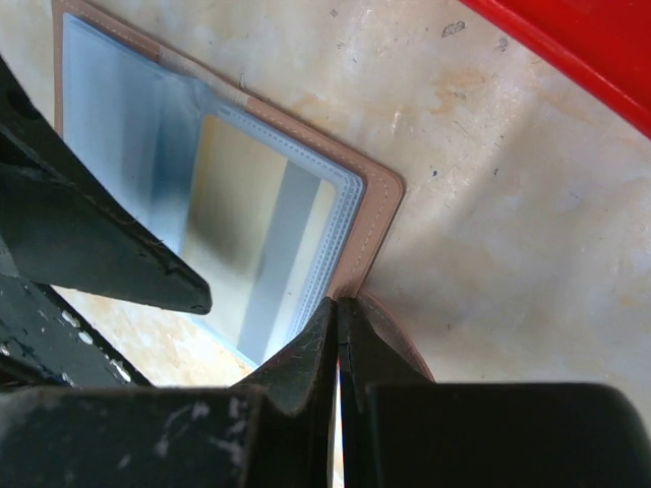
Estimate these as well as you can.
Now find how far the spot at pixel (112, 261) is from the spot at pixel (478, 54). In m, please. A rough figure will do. 0.13
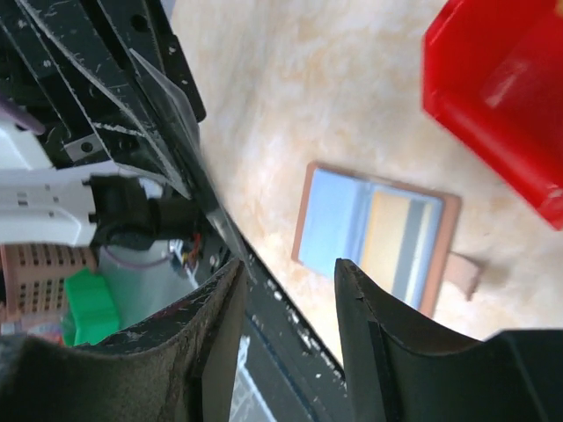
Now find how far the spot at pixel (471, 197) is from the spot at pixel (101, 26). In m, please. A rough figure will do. 0.25
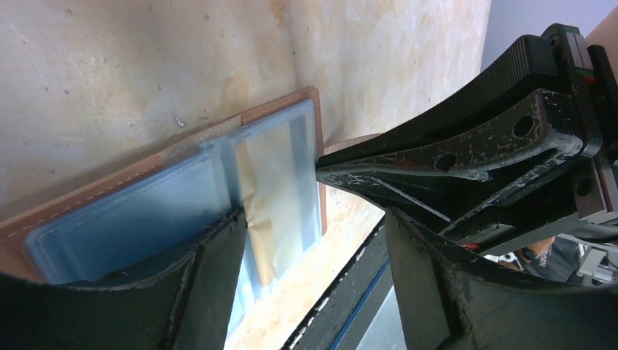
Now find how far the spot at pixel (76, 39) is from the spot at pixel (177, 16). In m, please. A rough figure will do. 0.03
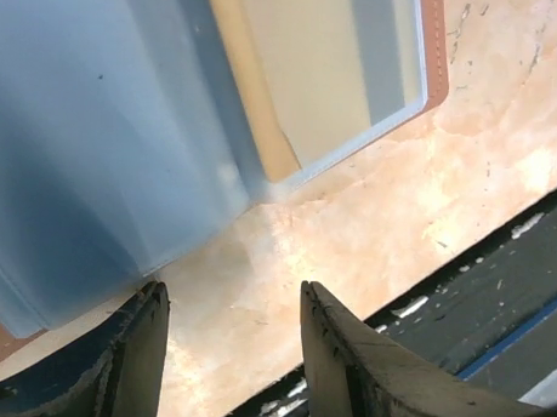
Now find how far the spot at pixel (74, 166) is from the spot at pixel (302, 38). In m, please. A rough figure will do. 0.06
